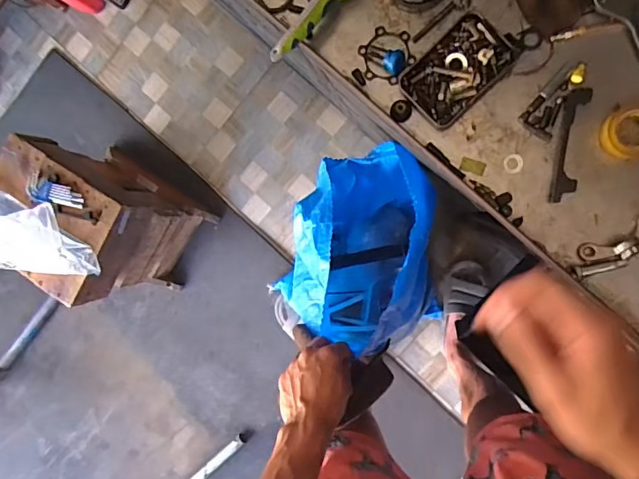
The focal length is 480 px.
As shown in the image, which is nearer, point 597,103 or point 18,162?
point 597,103

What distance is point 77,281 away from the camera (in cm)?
105.1

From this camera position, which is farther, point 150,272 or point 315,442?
point 150,272

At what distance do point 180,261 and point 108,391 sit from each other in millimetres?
521

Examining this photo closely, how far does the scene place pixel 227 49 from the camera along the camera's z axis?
4.575ft

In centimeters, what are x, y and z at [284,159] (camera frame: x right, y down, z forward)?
(-9.8, -22.8, 136.9)

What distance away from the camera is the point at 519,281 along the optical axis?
31.5cm

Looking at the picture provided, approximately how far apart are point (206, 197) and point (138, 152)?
0.242 m

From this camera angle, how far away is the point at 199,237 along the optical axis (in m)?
1.408

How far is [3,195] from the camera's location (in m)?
1.041

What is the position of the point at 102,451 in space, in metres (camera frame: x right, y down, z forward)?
(-0.702, 0.686, 1.572)

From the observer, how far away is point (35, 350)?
1.602 meters

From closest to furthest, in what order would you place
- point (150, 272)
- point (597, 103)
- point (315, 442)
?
1. point (597, 103)
2. point (315, 442)
3. point (150, 272)

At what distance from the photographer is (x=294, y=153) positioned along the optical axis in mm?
1359

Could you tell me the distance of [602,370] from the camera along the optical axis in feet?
0.939

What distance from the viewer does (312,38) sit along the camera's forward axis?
0.434 meters

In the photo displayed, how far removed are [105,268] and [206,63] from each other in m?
0.665

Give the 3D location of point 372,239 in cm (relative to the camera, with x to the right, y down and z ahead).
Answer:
(11.5, 0.1, 102.9)

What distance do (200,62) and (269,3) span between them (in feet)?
3.407

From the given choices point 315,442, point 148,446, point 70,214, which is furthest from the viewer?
point 148,446

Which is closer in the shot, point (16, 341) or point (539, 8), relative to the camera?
point (539, 8)

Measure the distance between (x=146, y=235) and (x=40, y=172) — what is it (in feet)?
0.846

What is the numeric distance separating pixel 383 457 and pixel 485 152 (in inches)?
18.08
